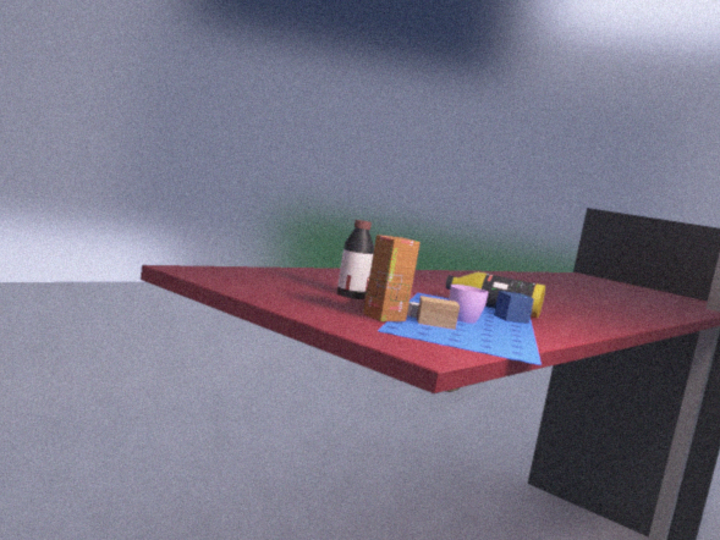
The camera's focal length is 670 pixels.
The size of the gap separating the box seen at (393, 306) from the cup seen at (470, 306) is 0.12 metres.
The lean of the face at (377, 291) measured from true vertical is 0 deg.
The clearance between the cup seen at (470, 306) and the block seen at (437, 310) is 0.03 metres.
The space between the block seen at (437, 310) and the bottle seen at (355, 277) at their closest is 0.14 metres.
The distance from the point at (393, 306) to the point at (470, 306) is 0.16 metres.
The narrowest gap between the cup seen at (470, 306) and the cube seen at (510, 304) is 0.08 metres.
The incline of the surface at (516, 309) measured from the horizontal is 90 deg.
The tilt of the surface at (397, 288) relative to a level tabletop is 90 deg.
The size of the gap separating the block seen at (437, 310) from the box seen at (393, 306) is 0.02 metres.
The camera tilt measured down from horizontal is 7 deg.
